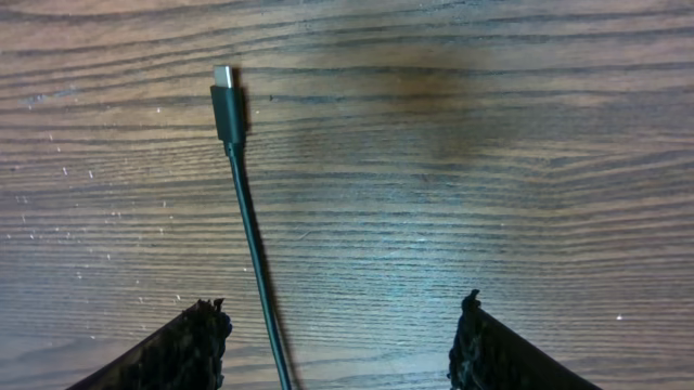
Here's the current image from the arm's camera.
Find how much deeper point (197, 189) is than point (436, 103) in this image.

1.1 in.

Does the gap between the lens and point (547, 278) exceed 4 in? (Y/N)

Y.

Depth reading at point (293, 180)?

5.5 in.

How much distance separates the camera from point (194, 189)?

5.9 in.

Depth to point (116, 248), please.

6.6 in.

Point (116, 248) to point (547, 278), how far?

7.6 in.

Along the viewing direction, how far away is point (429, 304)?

6.0 in.

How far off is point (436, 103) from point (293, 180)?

2.4 in.

